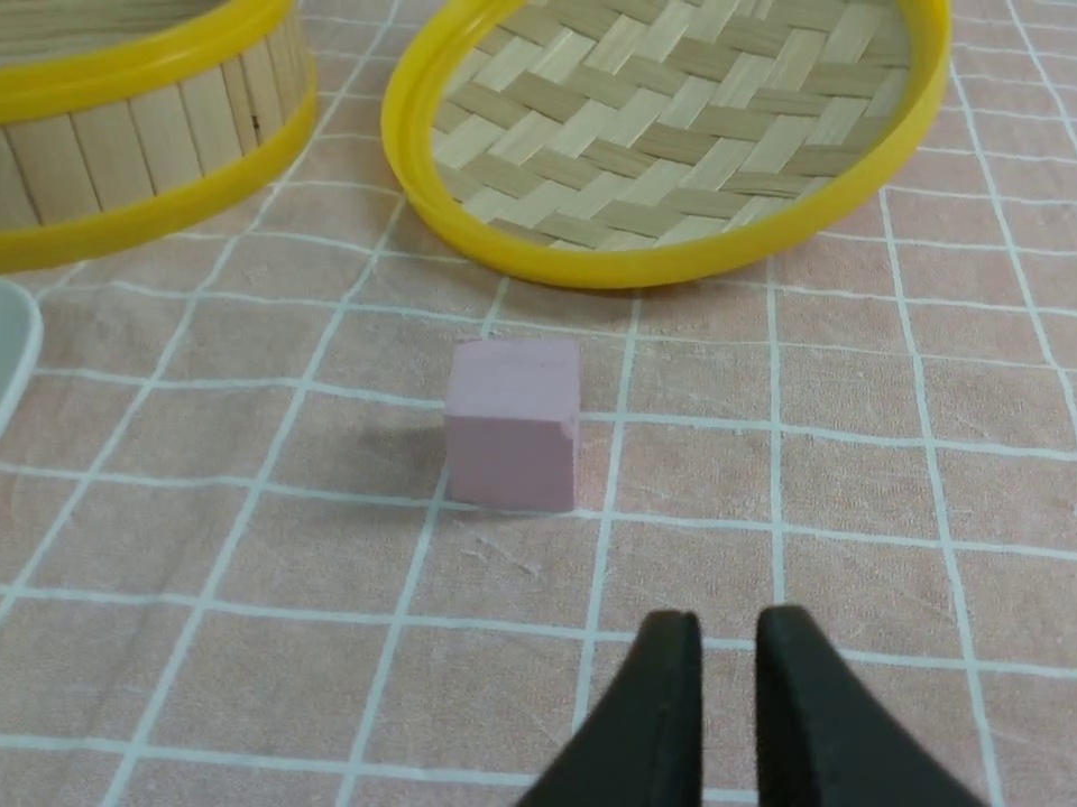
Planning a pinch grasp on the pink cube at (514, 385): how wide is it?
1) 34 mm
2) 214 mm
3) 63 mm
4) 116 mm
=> 1) 34 mm
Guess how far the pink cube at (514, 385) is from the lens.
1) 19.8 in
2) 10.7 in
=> 2) 10.7 in
